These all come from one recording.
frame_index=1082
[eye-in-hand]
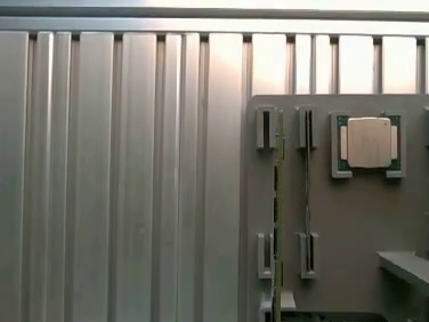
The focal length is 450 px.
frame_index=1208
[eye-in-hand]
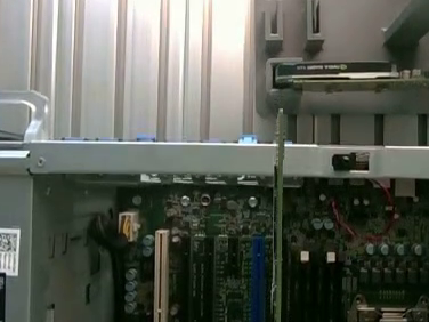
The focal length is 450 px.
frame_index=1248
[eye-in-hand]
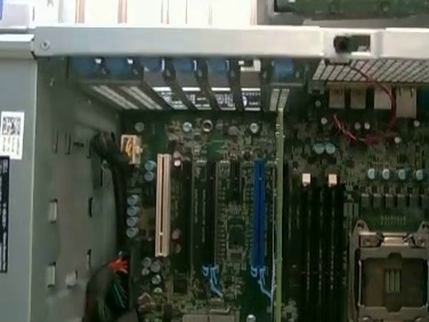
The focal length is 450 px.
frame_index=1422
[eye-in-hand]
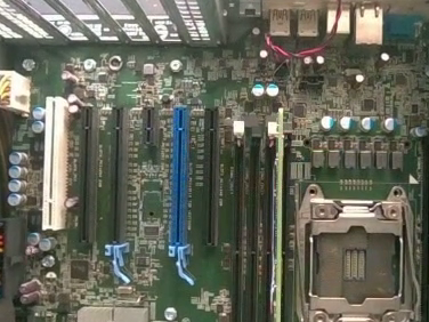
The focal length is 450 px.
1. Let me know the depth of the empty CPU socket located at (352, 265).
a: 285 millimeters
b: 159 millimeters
a
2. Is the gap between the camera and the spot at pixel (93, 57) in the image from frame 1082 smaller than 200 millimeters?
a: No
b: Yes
a
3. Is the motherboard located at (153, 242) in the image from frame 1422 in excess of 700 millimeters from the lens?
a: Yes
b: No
b
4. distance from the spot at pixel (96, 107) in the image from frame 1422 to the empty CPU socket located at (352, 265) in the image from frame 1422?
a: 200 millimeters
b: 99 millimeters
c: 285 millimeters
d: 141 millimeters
a
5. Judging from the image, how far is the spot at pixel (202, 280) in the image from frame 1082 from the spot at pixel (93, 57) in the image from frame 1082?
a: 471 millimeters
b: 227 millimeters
b
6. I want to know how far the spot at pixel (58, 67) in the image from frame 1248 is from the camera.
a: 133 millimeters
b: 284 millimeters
b
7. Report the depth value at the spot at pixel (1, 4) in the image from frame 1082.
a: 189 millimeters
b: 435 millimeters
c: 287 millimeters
b
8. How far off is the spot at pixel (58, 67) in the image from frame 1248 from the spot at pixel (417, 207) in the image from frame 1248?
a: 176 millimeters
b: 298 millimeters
b
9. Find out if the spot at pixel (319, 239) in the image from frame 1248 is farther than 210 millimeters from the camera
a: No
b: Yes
b
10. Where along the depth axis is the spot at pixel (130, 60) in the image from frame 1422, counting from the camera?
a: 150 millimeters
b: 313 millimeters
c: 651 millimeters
b
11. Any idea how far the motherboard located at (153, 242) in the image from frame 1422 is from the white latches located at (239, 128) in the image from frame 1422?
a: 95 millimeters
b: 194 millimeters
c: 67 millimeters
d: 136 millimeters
a
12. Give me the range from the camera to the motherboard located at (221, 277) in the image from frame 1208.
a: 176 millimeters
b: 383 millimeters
b
